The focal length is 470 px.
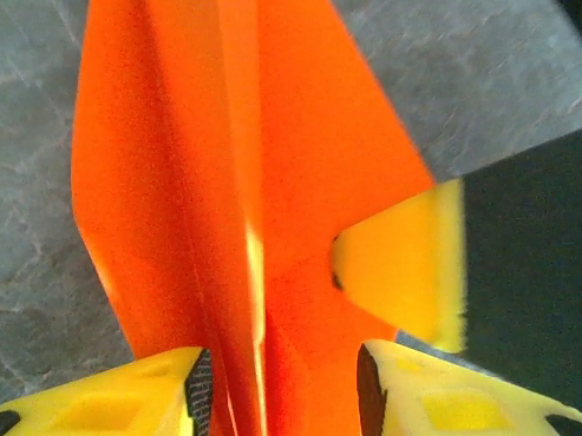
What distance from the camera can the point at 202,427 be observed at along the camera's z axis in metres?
0.096

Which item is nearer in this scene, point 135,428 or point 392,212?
point 135,428

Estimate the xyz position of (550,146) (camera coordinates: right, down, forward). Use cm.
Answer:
(4.9, -1.4, 8.9)

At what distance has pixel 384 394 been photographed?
0.073 meters

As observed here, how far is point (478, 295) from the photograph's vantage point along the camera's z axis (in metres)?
0.091

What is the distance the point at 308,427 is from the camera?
0.127 m

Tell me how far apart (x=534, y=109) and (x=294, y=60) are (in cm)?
12.3

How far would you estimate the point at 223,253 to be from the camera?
0.119 m

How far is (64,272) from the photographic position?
0.389 ft

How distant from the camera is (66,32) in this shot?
122 mm

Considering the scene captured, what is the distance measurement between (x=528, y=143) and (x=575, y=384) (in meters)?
0.148

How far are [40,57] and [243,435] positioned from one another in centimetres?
11.2

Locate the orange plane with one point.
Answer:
[209,146]

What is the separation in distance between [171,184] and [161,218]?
1.0 cm

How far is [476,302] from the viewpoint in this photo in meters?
0.091

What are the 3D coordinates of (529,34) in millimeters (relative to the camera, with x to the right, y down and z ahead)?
(110, -85, 213)

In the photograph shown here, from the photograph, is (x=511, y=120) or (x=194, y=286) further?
(x=511, y=120)

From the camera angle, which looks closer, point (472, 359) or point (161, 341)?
point (472, 359)
